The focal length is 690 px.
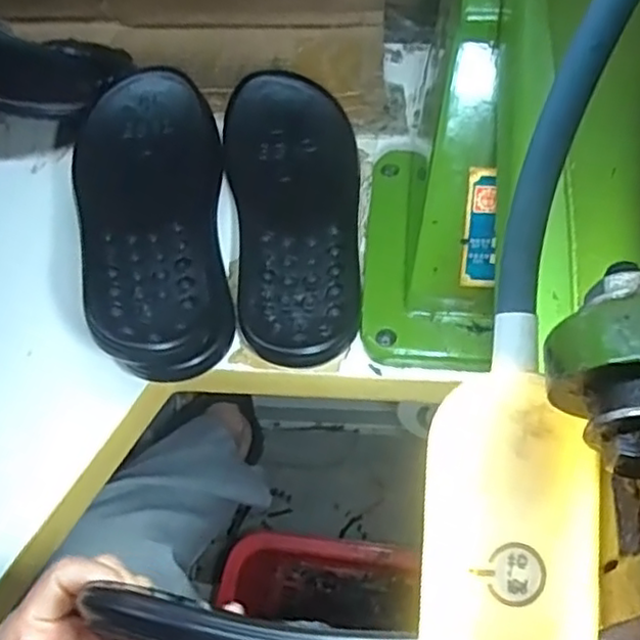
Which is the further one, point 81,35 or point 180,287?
point 81,35

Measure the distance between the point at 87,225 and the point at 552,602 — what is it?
42.3 centimetres

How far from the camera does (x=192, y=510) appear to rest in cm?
62.5

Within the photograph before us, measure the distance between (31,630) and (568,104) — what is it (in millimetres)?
318

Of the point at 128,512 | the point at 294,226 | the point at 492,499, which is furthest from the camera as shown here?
the point at 128,512

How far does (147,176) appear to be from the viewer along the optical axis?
0.527m

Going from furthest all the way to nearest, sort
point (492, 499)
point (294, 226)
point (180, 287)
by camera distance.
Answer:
point (294, 226)
point (180, 287)
point (492, 499)

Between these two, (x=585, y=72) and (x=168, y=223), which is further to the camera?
(x=168, y=223)

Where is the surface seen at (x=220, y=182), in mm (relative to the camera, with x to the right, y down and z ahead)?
(-77, -107, 540)

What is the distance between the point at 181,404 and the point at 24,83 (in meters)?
0.562

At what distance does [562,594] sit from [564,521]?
14mm

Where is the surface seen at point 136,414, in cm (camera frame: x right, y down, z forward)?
(-12.4, 6.4, 46.7)

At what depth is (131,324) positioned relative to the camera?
44.0 centimetres

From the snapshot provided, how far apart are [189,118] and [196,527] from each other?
1.153ft

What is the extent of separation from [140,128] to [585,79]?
0.476 meters

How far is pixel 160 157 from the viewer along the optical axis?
1.783 ft

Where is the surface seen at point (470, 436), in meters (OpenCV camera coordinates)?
(0.030, 0.023, 0.133)

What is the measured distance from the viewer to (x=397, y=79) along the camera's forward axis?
61.4cm

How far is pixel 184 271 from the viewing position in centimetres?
46.9

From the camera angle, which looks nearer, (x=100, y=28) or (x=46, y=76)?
(x=46, y=76)

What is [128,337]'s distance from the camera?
16.99 inches

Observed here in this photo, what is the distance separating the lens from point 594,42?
0.132 metres

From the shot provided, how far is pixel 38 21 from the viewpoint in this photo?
0.678m
